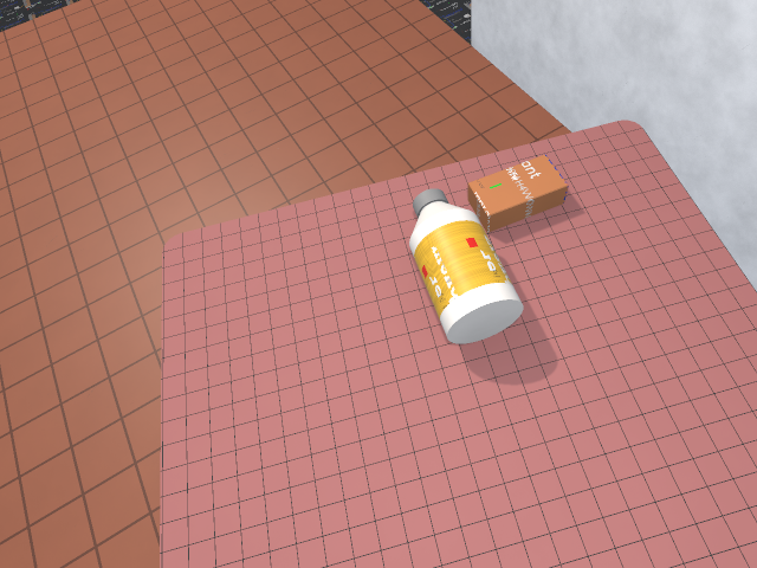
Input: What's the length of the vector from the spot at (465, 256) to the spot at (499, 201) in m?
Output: 0.092
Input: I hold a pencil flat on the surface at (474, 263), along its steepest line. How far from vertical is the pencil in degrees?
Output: 80
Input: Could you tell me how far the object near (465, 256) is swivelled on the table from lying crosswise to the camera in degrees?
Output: 73
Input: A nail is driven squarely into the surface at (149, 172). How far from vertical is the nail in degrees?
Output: 0
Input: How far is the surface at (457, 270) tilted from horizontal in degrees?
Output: 17
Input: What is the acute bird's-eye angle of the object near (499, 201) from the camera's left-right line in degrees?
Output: 19
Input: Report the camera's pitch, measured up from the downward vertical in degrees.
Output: 31
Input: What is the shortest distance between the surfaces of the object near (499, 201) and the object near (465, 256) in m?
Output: 0.014
